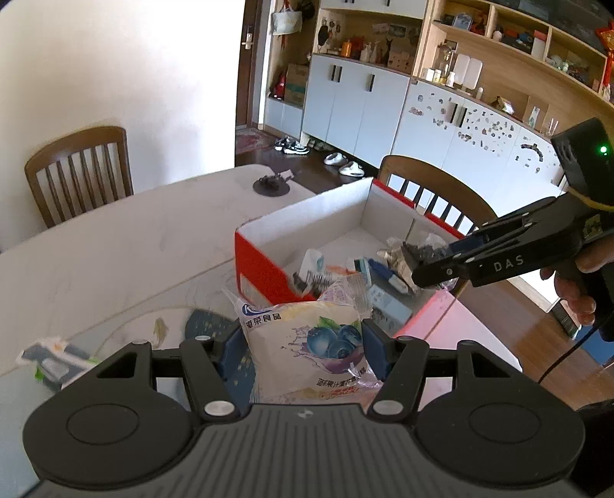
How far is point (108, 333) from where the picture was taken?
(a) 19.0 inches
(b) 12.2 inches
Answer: b
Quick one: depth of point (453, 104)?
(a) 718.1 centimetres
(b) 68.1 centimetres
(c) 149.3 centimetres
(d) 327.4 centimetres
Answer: c
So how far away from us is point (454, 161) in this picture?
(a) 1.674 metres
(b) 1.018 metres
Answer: a
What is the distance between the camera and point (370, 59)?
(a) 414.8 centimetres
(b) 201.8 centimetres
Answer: b
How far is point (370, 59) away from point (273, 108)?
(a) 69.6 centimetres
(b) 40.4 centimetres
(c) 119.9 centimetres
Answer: c
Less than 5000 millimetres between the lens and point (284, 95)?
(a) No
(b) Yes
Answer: b
